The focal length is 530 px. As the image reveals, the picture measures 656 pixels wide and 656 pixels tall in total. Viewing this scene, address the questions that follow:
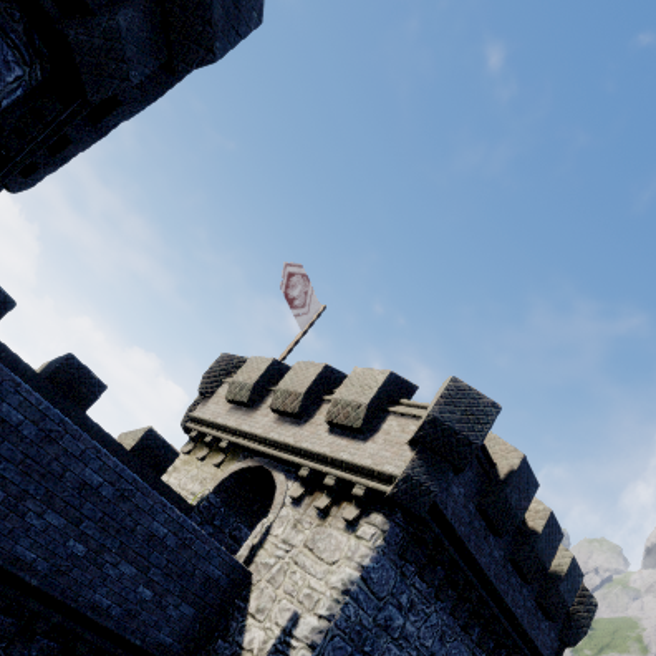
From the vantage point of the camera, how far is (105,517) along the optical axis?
32.0 ft

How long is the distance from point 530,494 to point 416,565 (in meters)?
3.70

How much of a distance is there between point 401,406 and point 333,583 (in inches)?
185

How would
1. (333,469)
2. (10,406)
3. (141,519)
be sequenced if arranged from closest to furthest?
(10,406)
(141,519)
(333,469)

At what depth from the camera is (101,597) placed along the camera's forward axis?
9660mm

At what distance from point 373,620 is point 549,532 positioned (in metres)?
6.11

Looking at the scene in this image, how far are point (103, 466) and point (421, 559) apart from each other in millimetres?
7472

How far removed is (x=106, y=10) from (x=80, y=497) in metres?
7.67

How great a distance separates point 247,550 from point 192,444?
20.0ft

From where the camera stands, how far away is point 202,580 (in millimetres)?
11170

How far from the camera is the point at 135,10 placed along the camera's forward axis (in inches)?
269

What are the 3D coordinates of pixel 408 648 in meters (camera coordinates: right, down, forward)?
(1.92, 7.71, 11.77)

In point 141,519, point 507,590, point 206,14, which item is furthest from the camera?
point 507,590

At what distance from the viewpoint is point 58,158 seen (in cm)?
1314

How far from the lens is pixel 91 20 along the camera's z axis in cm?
656

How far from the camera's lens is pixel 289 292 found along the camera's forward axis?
66.2 feet

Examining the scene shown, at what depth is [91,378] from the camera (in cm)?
1374

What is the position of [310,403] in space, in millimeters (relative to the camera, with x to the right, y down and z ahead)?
(-523, 2324, 15285)

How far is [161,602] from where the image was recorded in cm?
1050

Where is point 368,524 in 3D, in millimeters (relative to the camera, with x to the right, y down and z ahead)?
(917, 4534, 11558)

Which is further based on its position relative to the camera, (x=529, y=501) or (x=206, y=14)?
(x=529, y=501)

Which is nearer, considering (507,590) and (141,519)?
(141,519)

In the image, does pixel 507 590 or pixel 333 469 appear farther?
pixel 507 590
